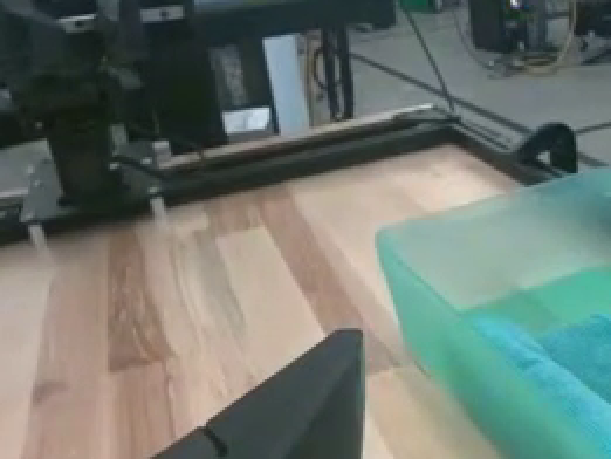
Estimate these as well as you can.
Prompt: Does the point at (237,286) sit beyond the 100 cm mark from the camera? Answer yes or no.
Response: no

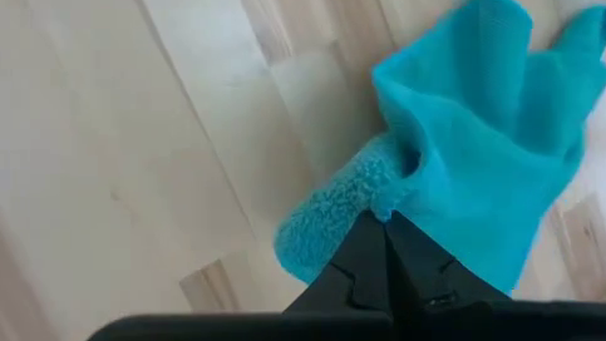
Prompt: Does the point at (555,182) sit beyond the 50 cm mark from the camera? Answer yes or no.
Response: no

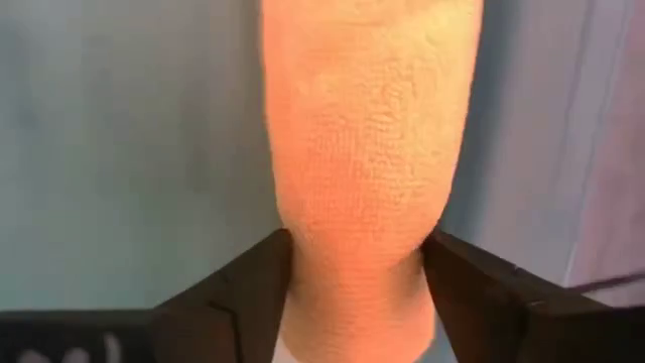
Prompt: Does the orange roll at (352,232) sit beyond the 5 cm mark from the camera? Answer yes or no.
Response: yes

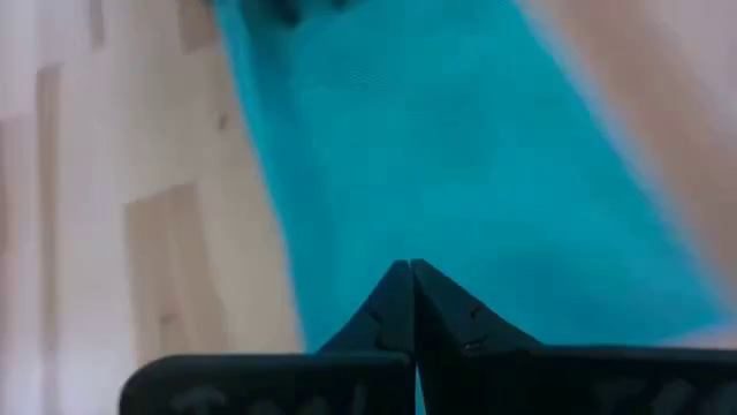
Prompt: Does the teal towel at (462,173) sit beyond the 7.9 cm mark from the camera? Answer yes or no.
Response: yes

